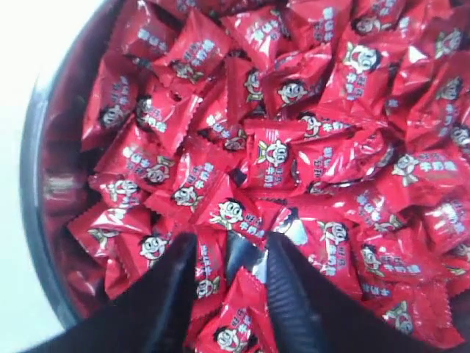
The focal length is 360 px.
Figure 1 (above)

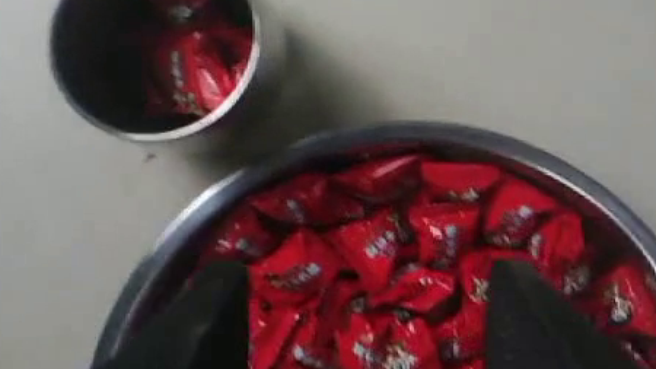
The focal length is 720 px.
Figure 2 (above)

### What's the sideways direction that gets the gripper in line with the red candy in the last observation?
right

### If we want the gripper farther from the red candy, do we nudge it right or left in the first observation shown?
right

